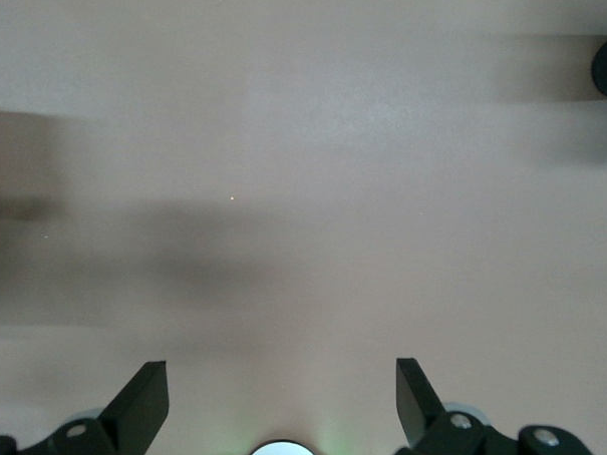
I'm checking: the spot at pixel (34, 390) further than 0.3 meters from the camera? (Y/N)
Y.

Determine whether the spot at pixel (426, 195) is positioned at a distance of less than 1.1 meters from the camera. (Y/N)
Y.

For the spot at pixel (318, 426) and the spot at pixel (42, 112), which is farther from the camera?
The spot at pixel (318, 426).

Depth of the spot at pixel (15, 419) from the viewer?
0.709 meters.

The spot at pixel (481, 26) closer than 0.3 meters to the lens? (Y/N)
N.

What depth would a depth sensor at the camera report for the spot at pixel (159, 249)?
0.651 meters.

